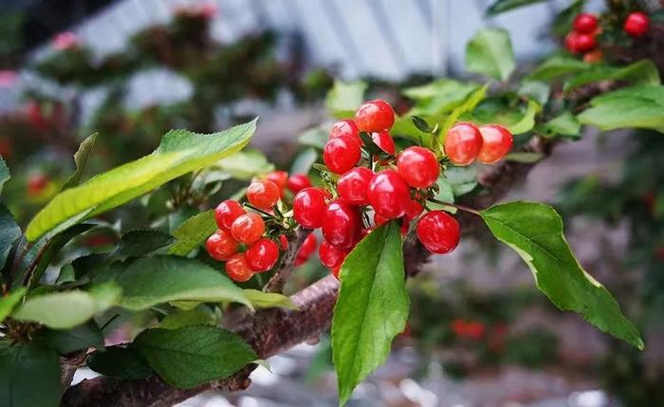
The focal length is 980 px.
Q1. Check which of the red cherry at column 389, row 194 and the small twig at column 286, row 262 is farther from the camera.
A1. The more distant is the small twig.

Q2. Camera-wise, the green leaf at column 139, row 176 or the cherry stem at column 457, row 207, which is closer?
A2. Looks like the green leaf.

Q3. Is distance camera to the cluster of red cherry at column 355, row 194 smaller than 20 in?
A3. yes

Q4. Taking depth into account, what's the distance between the red cherry at column 389, row 194 and the green leaf at column 139, row 176? A rough figure will do.
A4. It's about 3 in.

Q5. Given the surface at column 463, row 184 and the surface at column 346, row 283, return the one closer to the camera.
A5. The surface at column 346, row 283, it seems.

